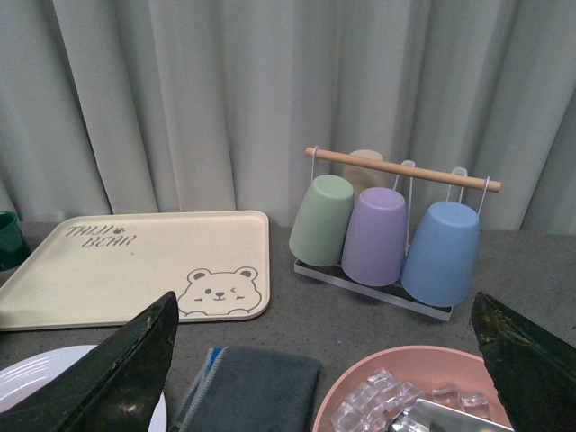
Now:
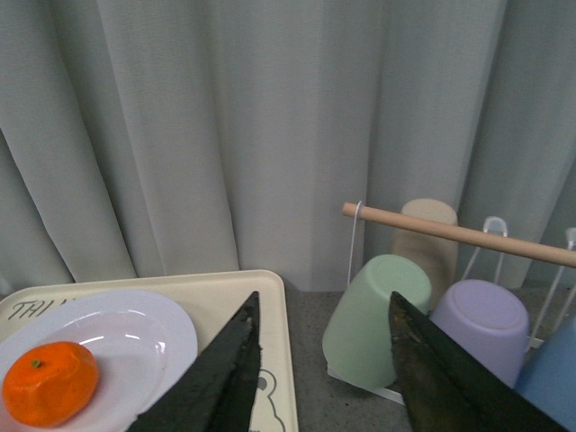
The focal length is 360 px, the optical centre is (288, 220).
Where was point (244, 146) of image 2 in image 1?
[242, 111]
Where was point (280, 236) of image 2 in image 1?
[266, 181]
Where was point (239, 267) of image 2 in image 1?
[236, 207]
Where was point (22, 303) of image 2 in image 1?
[74, 227]
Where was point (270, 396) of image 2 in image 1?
[253, 280]
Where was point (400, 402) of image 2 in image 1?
[341, 286]
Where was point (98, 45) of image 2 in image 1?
[145, 36]
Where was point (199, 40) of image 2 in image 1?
[214, 34]
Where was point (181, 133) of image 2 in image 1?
[198, 99]
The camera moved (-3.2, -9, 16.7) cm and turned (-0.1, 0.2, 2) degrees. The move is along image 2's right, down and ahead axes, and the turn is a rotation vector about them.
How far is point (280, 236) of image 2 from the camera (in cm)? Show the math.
Same point in image 1: (266, 181)
Lens distortion: small
With the camera's turn undone = (266, 181) rotated by (0.1, -0.2, -2) degrees = (263, 181)
Disparity in y = 181 - 236 = -55 px
Pixels from centre = 181 - 220 = -39 px
Depth = (focal length * move down - pixels from centre * move ahead) / disparity = (360 * (-9) - (-39) * 16.7) / (-55) = (-3240 - (-651.3)) / (-55) = -2588.7 / (-55) = 47.1 cm
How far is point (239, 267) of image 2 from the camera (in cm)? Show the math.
Same point in image 1: (236, 207)
Lens distortion: small
With the camera's turn undone = (236, 207) rotated by (0.1, -0.2, -2) degrees = (234, 208)
Disparity in y = 208 - 267 = -59 px
Pixels from centre = 208 - 220 = -12 px
Depth = (focal length * move down - pixels from centre * move ahead) / disparity = (360 * (-9) - (-12) * 16.7) / (-59) = (-3240 - (-200.4)) / (-59) = -3039.6 / (-59) = 51.5 cm
